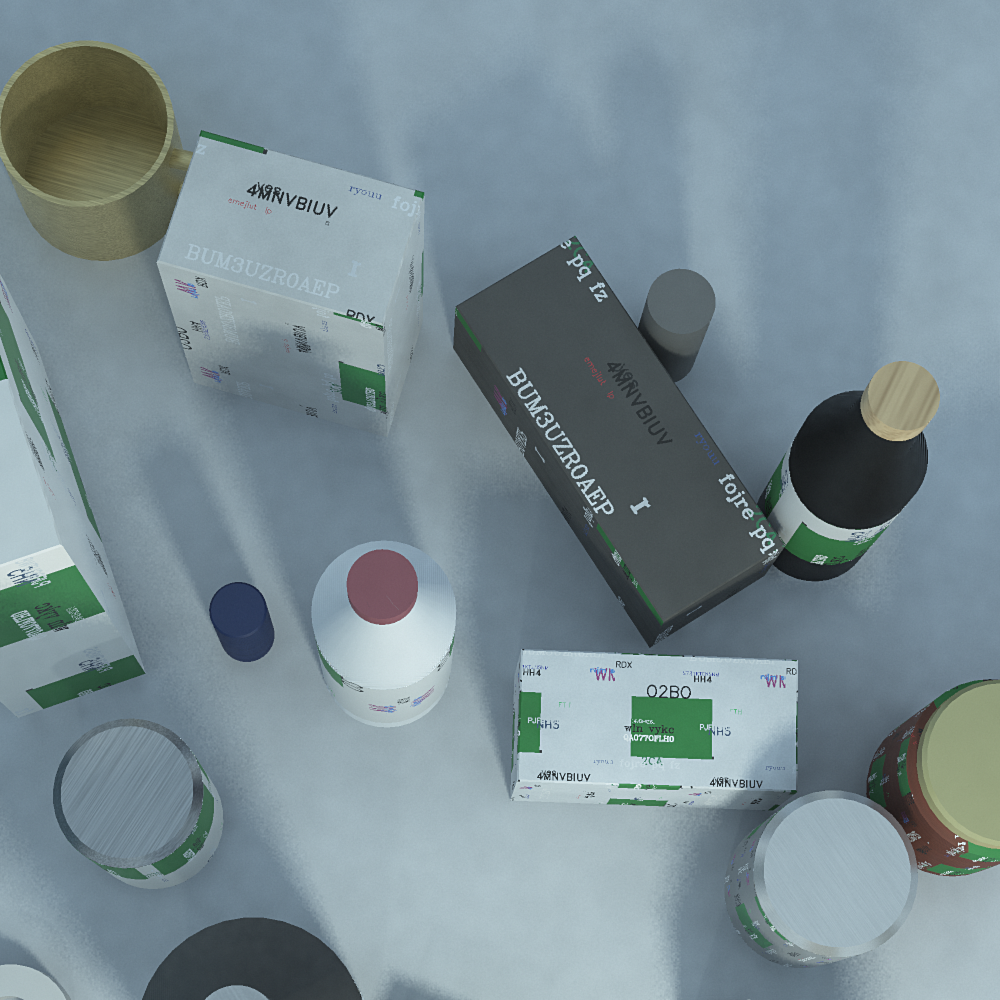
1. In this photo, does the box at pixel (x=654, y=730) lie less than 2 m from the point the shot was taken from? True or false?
true
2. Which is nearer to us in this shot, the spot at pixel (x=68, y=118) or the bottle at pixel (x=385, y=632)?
the bottle at pixel (x=385, y=632)
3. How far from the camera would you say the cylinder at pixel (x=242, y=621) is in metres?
around 1.111 m
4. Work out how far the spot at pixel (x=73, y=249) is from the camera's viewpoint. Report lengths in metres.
around 1.209 m
